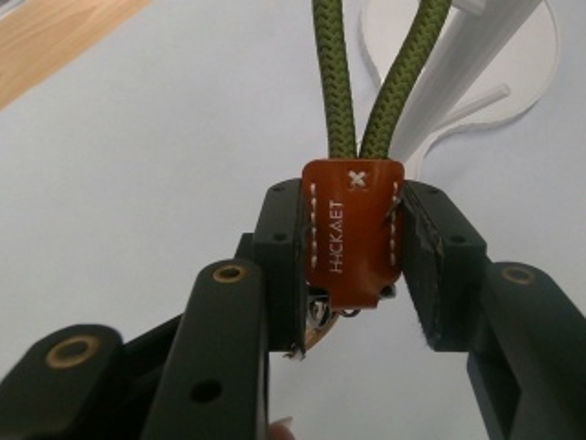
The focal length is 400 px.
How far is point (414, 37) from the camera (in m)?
0.10
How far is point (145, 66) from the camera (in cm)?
30.3
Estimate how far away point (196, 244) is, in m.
0.28
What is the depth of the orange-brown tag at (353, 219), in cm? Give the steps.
True span ≈ 4.1 cm
Edges: (353, 160), (353, 308)
Span in pixels = 308 - 160 = 148 px
Depth = focal length * true span / span in pixels = 400 * 4.1 / 148 = 11.1 cm
